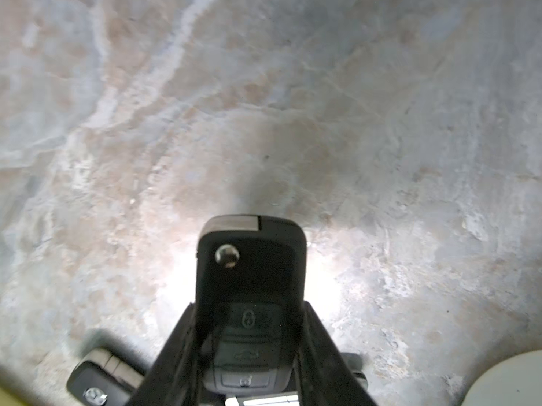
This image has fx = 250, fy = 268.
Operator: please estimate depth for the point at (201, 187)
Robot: The point at (201, 187) sits about 4.6 inches away.
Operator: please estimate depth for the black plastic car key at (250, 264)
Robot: The black plastic car key at (250, 264) sits about 3.2 inches away.
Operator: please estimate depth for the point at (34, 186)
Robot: The point at (34, 186) sits about 4.5 inches away.
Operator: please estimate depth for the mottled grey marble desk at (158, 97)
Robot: The mottled grey marble desk at (158, 97) sits about 4.2 inches away.
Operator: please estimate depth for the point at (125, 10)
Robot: The point at (125, 10) sits about 3.9 inches away.
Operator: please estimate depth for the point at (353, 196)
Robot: The point at (353, 196) sits about 4.7 inches away.
